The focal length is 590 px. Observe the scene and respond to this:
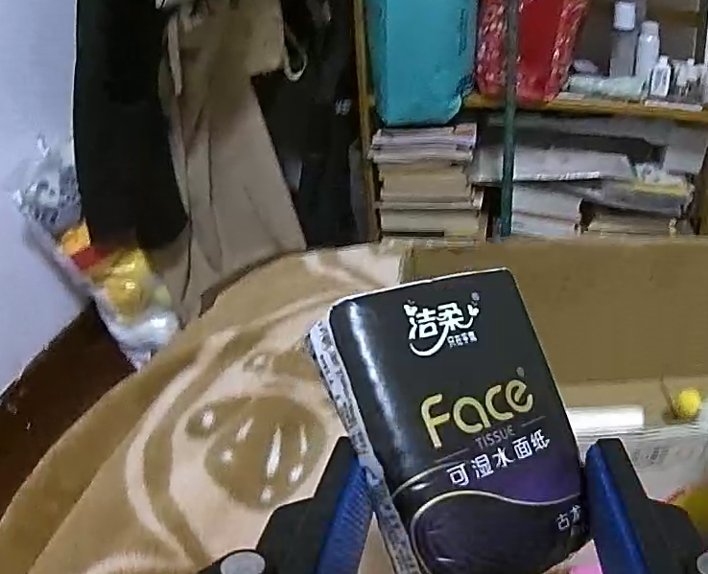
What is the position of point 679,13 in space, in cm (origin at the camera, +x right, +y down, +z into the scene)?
(65.3, -59.0, 101.2)

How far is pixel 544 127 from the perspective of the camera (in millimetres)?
1059

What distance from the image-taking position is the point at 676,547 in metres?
0.074

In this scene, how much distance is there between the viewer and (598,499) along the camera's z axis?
99 mm

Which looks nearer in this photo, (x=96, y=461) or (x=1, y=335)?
(x=96, y=461)

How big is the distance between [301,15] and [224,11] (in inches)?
8.70

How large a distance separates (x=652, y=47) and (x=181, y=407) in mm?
1035

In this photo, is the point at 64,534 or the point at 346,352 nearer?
the point at 346,352

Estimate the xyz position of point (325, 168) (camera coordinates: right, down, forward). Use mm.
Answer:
(-61, -237, 1176)

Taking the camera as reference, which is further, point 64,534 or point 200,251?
point 200,251

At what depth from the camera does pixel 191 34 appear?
0.908 metres

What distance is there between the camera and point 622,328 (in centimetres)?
33.8

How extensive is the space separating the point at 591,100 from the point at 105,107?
84.7 centimetres

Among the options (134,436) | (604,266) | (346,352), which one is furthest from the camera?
(134,436)

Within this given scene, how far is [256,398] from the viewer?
1.375 ft

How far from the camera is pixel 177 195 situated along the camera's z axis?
3.409ft

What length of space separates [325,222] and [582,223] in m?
0.524

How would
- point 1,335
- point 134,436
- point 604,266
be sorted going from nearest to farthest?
point 604,266 → point 134,436 → point 1,335

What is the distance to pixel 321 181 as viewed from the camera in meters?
1.186

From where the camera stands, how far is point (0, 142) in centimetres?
93.4

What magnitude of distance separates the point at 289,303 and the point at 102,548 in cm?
27.9

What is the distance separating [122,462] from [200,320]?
18.0 centimetres

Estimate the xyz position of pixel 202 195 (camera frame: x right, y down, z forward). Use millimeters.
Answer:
(-288, -169, 1083)
